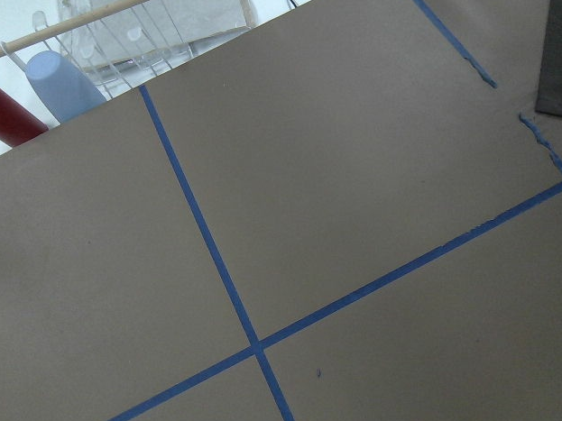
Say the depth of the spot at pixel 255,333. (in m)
It's 0.464m away.

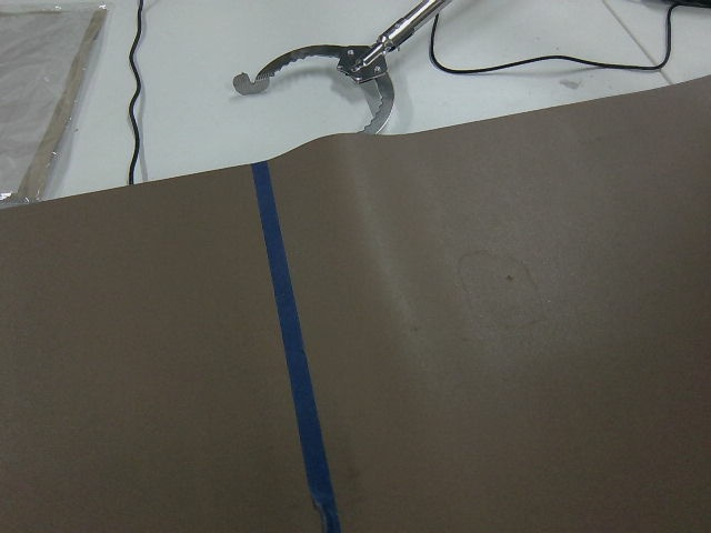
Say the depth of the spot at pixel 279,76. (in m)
It's 0.523m away.

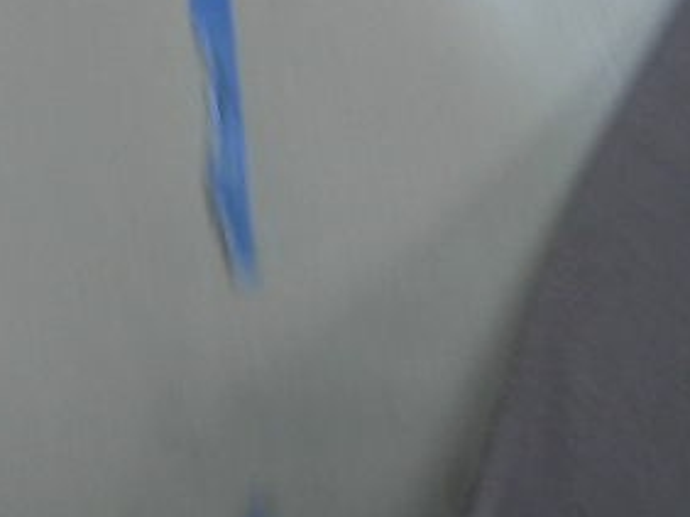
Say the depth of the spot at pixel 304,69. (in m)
It's 0.266m away.

